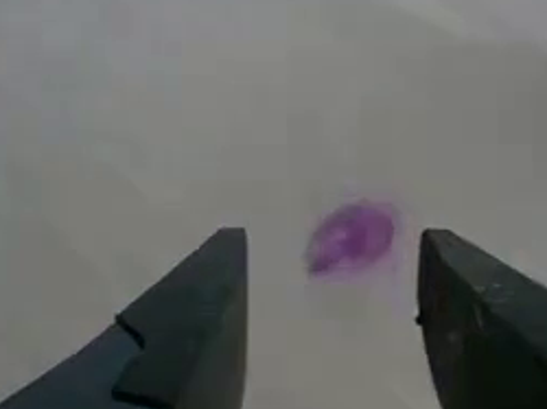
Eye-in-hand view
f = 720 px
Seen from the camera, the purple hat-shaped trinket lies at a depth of 16.9 centimeters.
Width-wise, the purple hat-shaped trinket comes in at 2.1 centimeters.
